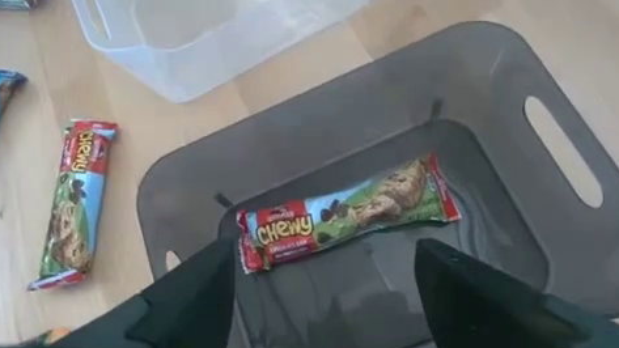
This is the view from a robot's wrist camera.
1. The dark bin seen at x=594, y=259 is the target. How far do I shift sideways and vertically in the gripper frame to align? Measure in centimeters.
14 centimetres to the right; 4 centimetres down
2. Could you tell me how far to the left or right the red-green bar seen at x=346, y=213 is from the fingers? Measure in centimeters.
3 centimetres to the right
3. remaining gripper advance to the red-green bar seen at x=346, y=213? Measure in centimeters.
13 centimetres
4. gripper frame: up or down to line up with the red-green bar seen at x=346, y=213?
down
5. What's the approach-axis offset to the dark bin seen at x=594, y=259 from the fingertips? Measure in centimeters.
7 centimetres
